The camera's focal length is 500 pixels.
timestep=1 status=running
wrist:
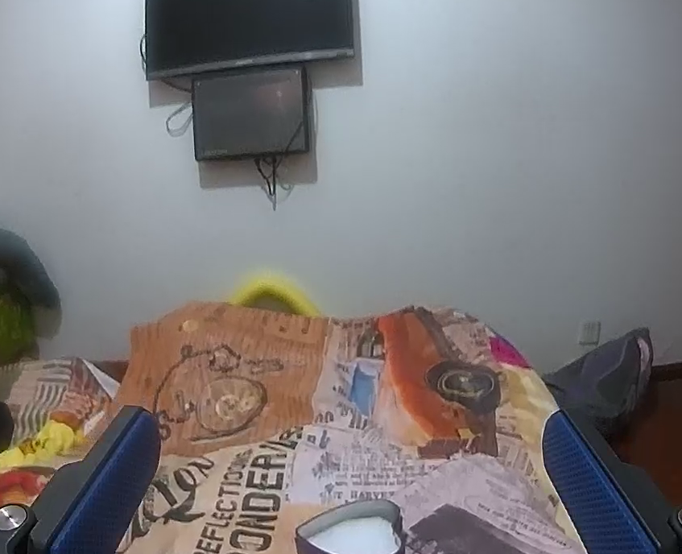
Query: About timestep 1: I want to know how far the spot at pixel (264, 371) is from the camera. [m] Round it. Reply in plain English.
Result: Looking through the camera, the spot at pixel (264, 371) is about 0.9 m away.
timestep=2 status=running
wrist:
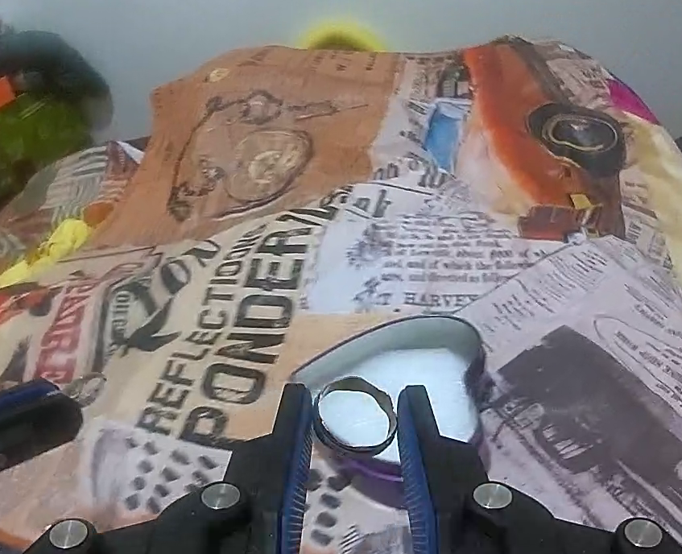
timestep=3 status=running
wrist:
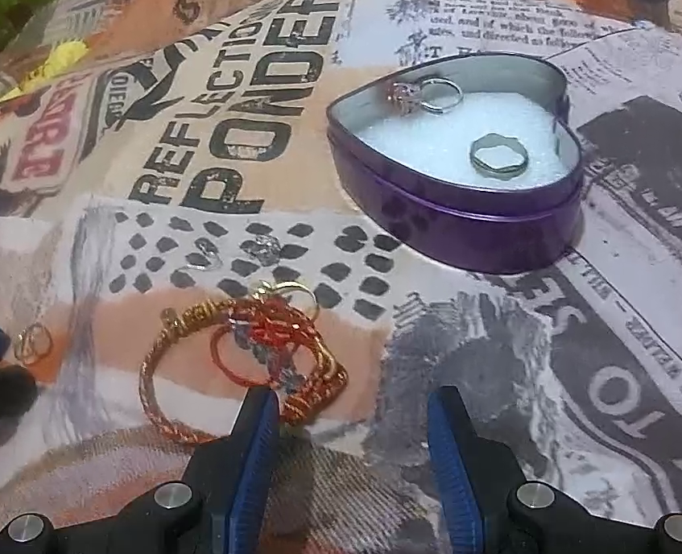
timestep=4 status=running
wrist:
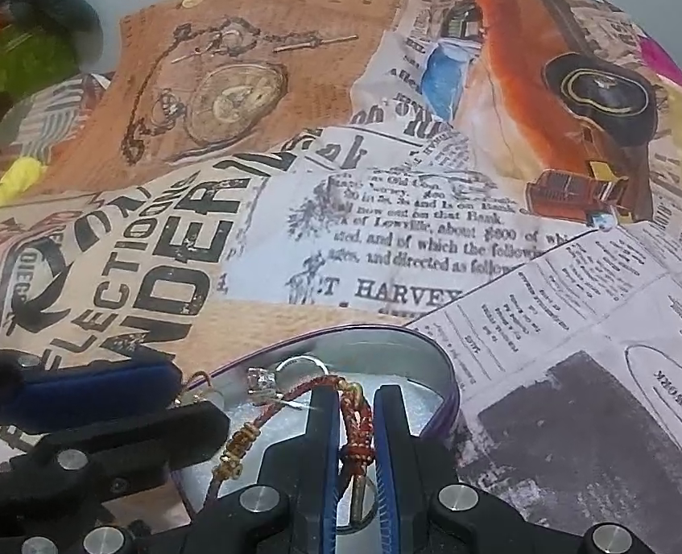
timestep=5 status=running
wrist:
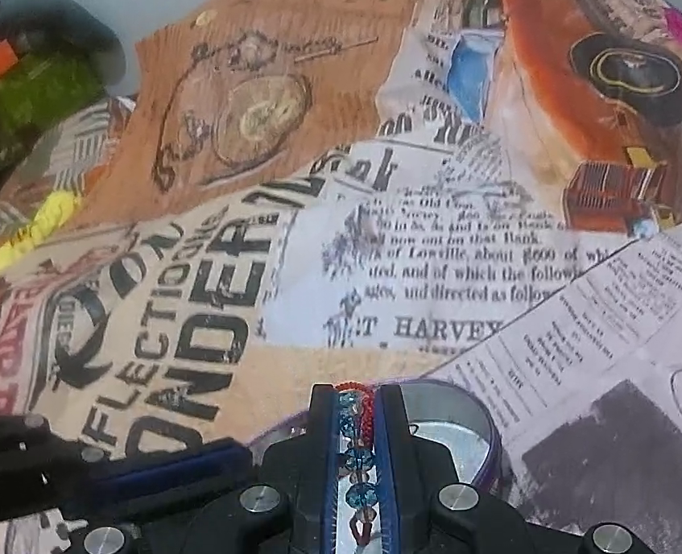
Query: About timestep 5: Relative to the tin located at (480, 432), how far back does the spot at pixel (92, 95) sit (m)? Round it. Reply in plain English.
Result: The distance from the camera to the spot at pixel (92, 95) minus the distance to the tin located at (480, 432) comes out to 1.4 m.
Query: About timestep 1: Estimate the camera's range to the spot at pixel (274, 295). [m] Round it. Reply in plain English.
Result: The picture puts the spot at pixel (274, 295) at a depth of 1.8 m.
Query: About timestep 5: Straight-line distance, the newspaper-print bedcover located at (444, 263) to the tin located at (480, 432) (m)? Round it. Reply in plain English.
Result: A straight line from the newspaper-print bedcover located at (444, 263) to the tin located at (480, 432) would be 0.1 m long.
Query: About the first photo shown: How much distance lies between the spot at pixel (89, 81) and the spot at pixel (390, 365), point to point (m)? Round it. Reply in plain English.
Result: Measured in 3D, the distance from the spot at pixel (89, 81) to the spot at pixel (390, 365) is 1.5 m.
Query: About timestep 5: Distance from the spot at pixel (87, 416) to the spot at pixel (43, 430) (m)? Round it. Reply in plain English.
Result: The 3D distance between the spot at pixel (43, 430) and the spot at pixel (87, 416) comes to 0.1 m.
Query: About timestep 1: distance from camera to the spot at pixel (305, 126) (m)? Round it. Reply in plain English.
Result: Looking through the camera, the spot at pixel (305, 126) is about 1.6 m away.
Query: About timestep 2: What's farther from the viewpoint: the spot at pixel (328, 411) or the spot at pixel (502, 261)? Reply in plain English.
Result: In terms of distance to the camera, between the spot at pixel (328, 411) and the spot at pixel (502, 261) the larger belongs to the spot at pixel (502, 261).
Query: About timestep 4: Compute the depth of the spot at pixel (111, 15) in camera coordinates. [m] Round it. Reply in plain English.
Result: Looking through the camera, the spot at pixel (111, 15) is about 1.4 m away.
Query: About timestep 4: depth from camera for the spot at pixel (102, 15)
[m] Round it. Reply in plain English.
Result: The distance between the lens and the spot at pixel (102, 15) is 1.4 m.
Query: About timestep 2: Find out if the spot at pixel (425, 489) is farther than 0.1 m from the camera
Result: No.
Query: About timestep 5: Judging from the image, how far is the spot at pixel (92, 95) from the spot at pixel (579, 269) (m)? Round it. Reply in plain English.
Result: The spot at pixel (92, 95) and the spot at pixel (579, 269) sit about 1.8 m from each other.
